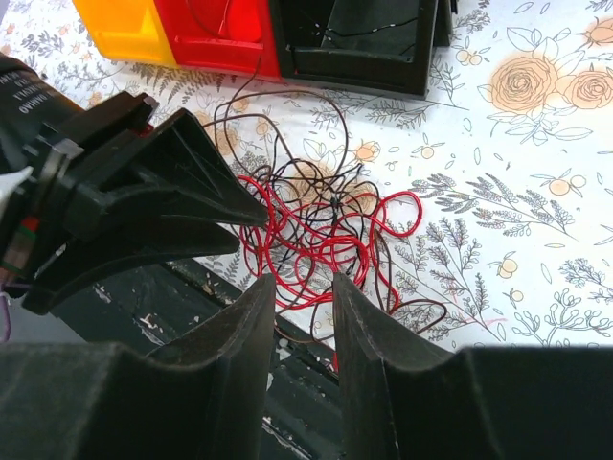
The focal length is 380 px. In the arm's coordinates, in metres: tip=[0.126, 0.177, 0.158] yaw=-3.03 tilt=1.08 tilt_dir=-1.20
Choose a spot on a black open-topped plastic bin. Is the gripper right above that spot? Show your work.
Black open-topped plastic bin: pixel (351, 52)
Spot straight below the gripper: (389, 286)
Offset right in the image ≈ -0.012 m
Offset up in the image ≈ 0.166 m
Image right, in the arm's axes = (cos(yaw), sin(yaw)) = (cos(-3.03), sin(-3.03)) = (-0.994, -0.111)
Image up, in the arm's axes = (-sin(yaw), cos(yaw)) = (0.111, -0.994)
Move = offset right * image right + offset up * image up = -0.012 * (-0.994, -0.111) + 0.166 * (0.111, -0.994) = (0.030, -0.164) m
Target = tip + move = (0.126, 0.177) + (0.030, -0.164) = (0.156, 0.013) m
Distance to move = sqrt(0.030^2 + (-0.164)^2) = 0.167 m
Lined up (within 0.02 m)? 0.167 >= 0.02, so no
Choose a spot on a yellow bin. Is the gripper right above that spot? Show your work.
Yellow bin: pixel (130, 16)
Spot straight below the gripper: (389, 286)
Offset right in the image ≈ -0.276 m
Offset up in the image ≈ 0.300 m
Image right, in the arm's axes = (cos(yaw), sin(yaw)) = (cos(-3.03), sin(-3.03)) = (-0.994, -0.111)
Image up, in the arm's axes = (-sin(yaw), cos(yaw)) = (0.111, -0.994)
Move = offset right * image right + offset up * image up = -0.276 * (-0.994, -0.111) + 0.300 * (0.111, -0.994) = (0.308, -0.268) m
Target = tip + move = (0.126, 0.177) + (0.308, -0.268) = (0.434, -0.091) m
Distance to move = sqrt(0.308^2 + (-0.268)^2) = 0.408 m
Lined up (within 0.02 m)? 0.408 >= 0.02, so no
